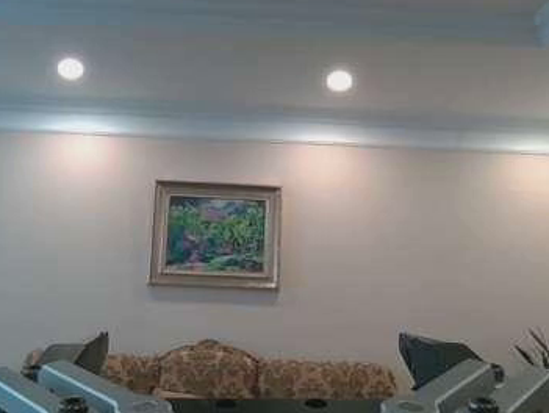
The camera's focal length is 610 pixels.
From the lens, the point at <419, 3> is about 3.0 m away.
The distance from the camera to the point at <43, 61> comes out to 3.3 m.
Of the point at <258, 110> and the point at <257, 19>, the one with the larger depth is the point at <258, 110>.
From the look of it, the point at <88, 302> is 3.5 m from the camera.
The straight-line distance between the point at <257, 19> and the point at <88, 302> is 1.9 m.
Relative to the camera, the point at <355, 365> sits at a depth of 3.3 m.
